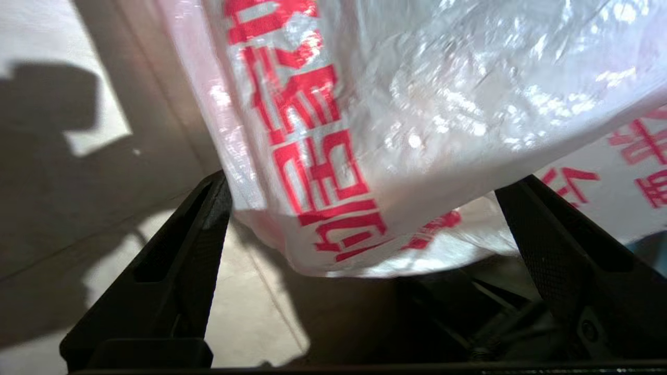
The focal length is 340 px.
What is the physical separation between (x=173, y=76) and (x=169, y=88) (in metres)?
0.012

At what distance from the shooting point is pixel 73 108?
28.1 centimetres

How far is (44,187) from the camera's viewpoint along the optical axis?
28.8 cm

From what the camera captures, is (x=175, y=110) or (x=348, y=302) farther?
(x=348, y=302)

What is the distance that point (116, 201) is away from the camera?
1.044ft

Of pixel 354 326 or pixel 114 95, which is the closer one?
pixel 114 95

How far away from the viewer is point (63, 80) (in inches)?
10.70

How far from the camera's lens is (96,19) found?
0.269m

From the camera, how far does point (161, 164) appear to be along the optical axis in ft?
1.073

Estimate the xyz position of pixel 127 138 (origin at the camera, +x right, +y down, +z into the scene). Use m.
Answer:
(-0.185, -0.047, 0.307)

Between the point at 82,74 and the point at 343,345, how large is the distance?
45.0cm

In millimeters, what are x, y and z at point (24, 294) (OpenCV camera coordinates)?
(-278, 94, 306)

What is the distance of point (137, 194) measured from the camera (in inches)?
12.80

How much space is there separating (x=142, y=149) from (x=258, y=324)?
257 mm

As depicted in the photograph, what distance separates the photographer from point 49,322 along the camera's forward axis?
323mm

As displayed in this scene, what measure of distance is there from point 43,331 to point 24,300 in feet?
0.126

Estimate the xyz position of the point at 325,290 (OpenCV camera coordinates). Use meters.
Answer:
(-0.009, 0.140, 0.475)

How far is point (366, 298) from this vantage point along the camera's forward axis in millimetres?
490

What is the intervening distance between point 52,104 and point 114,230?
121 millimetres

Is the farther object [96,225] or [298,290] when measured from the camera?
[298,290]

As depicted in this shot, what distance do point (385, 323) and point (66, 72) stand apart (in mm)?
469
